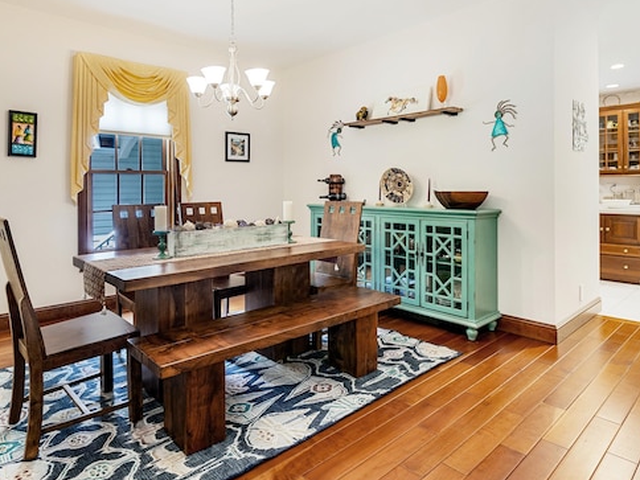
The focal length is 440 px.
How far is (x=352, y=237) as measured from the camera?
134 inches

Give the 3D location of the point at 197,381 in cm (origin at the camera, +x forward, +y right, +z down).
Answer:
(198, -56, 65)

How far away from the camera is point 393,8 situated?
12.5ft

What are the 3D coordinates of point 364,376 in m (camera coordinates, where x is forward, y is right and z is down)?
(2.85, 0.27, 0.86)

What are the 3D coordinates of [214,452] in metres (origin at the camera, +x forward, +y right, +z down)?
(1.99, -0.48, 0.97)

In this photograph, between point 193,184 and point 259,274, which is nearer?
point 259,274

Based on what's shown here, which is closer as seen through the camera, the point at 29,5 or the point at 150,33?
the point at 29,5

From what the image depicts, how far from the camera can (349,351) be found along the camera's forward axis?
286 centimetres

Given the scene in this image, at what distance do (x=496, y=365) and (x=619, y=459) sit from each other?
1.06 m

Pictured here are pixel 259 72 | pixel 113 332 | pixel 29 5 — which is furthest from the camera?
pixel 29 5

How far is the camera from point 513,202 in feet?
12.2

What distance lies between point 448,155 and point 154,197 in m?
2.96

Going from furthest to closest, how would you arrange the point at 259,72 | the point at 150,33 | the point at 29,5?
the point at 150,33 → the point at 29,5 → the point at 259,72

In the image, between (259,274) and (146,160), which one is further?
(146,160)

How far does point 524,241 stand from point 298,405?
2336 mm

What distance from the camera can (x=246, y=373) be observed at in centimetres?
285

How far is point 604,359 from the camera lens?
3.30 meters

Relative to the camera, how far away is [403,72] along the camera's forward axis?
4.38 meters

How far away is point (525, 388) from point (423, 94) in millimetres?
2642

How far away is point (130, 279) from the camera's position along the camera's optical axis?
6.36 ft

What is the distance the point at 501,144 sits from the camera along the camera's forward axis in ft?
12.3

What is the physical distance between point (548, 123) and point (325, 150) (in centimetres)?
240

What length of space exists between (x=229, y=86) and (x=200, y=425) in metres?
2.05
